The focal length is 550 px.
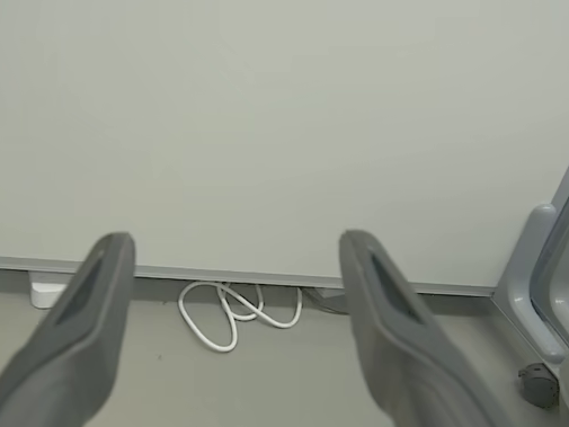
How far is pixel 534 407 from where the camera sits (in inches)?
31.95

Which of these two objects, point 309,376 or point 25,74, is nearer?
point 25,74

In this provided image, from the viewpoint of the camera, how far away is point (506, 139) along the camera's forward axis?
780 mm

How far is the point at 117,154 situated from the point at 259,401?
14.63 inches

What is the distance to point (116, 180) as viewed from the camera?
717 mm

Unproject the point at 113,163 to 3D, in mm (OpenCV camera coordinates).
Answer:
(-222, -65, 705)

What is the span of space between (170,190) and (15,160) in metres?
0.201

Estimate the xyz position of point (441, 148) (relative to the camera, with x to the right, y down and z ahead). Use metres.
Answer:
(0.218, -0.090, 0.770)

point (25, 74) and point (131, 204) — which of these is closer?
point (25, 74)

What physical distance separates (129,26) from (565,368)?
66.6cm

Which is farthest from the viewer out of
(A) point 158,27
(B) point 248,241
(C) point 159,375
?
(B) point 248,241

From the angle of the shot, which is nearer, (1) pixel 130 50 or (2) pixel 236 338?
(1) pixel 130 50

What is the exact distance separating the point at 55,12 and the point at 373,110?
0.405 meters

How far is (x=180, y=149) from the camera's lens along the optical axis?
2.324 ft

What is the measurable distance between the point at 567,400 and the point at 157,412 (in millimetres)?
494

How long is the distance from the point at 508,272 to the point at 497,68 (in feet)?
1.149

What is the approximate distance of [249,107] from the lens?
2.283 feet

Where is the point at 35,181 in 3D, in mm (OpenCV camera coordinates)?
(-324, -41, 699)

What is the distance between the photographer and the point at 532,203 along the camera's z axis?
0.846 m

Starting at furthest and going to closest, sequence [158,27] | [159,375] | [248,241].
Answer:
[248,241] → [159,375] → [158,27]

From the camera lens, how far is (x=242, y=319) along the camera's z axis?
2.776ft

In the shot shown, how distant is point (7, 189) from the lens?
699mm

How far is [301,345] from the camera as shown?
32.44 inches
